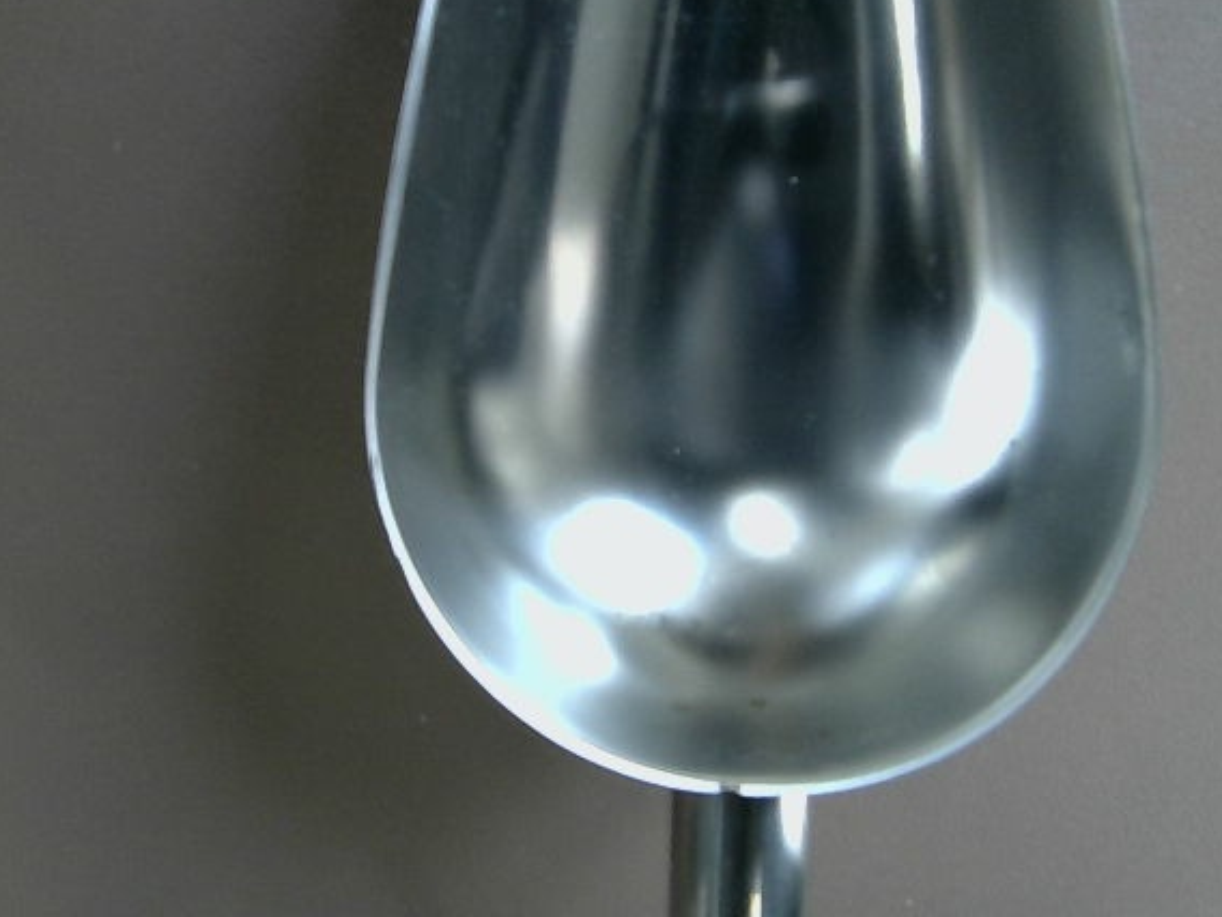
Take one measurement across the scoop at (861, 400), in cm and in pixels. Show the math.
Physical size ≈ 11.1 cm
Opposite edges: (368, 400), (1154, 400)
Size in pixels = 1154 − 368 = 786 px
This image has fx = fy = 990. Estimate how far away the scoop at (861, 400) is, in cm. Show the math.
Distance from the camera = focal length × physical size ÷ size in pixels = 990 × 11.1 ÷ 786 = 14.0 cm
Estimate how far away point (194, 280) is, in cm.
15.9
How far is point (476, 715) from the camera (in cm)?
17.9
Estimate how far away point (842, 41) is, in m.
0.138
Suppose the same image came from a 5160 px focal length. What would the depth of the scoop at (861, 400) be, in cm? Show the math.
Distance from the camera = focal length × physical size ÷ size in pixels = 5160 × 11.1 ÷ 786 = 72.9 cm
